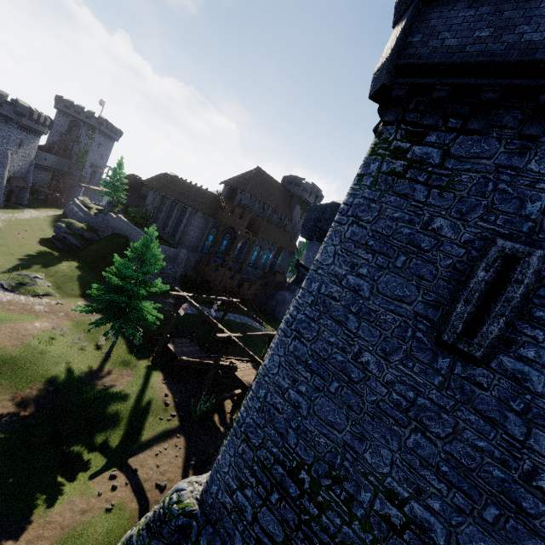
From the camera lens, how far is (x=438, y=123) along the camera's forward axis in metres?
6.64

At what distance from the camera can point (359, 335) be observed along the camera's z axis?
689 cm

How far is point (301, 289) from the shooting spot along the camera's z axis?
821 centimetres

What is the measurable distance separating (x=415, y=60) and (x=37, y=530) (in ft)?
66.9

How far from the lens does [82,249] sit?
1608 inches

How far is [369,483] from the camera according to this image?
20.5 feet

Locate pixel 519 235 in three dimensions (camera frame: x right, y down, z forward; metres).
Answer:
(4.95, -0.74, 5.45)

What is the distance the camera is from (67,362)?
63.5 ft

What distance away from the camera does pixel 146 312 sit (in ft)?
68.6

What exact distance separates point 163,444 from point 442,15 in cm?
2203

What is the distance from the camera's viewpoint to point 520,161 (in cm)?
562

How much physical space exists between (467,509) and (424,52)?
10004 mm

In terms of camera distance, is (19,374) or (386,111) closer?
(386,111)

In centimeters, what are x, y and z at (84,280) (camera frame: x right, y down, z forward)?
(-2218, 96, 3219)

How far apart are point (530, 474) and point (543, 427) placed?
0.86 metres

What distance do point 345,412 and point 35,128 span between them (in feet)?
217

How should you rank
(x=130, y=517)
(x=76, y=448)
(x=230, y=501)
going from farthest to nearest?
(x=76, y=448)
(x=130, y=517)
(x=230, y=501)

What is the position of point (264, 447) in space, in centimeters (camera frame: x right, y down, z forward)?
(-23, 508, 791)

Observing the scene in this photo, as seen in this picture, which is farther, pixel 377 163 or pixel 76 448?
pixel 76 448

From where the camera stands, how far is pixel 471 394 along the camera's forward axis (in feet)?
18.0

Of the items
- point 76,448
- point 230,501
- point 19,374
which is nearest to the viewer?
point 230,501

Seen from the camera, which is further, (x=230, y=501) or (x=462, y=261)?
(x=230, y=501)

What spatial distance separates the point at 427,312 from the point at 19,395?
2171cm
